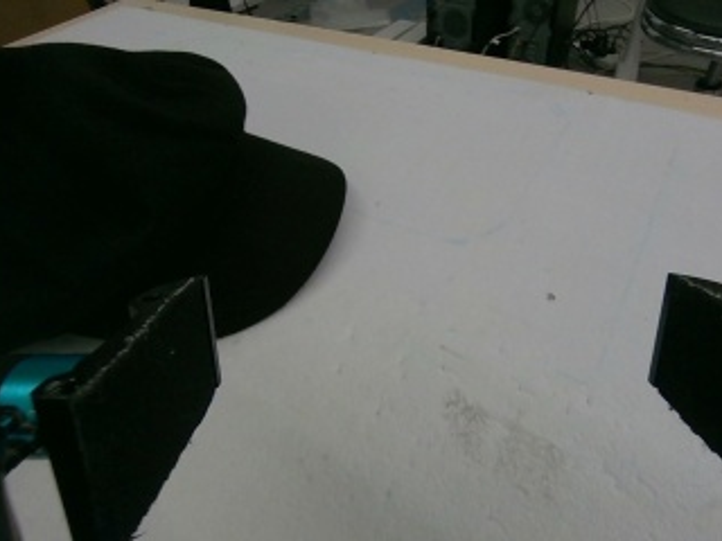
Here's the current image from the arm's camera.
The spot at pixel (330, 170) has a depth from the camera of thirty-one centimetres.
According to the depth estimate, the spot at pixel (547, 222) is twenty-seven centimetres from the camera.
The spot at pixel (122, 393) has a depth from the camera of seven centimetres.
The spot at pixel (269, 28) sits fifty-two centimetres from the camera.
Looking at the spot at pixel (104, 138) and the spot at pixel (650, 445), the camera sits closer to the spot at pixel (650, 445).
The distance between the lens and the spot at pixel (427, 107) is thirty-seven centimetres.
